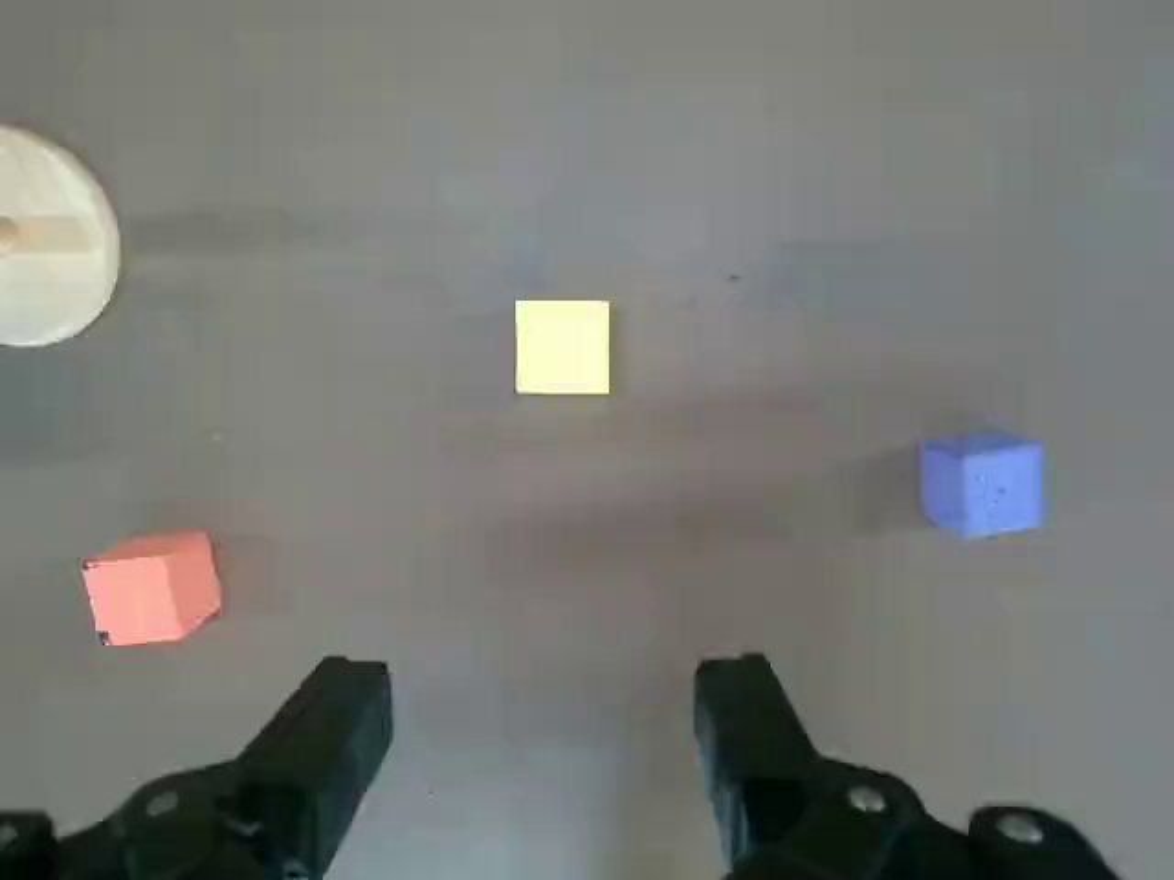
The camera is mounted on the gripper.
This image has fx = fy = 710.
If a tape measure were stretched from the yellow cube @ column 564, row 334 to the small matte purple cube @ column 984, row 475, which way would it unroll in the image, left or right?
right
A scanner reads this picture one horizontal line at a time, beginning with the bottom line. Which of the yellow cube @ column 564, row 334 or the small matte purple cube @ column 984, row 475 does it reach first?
the small matte purple cube
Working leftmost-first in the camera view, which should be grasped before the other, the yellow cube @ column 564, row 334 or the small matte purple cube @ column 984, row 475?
the yellow cube
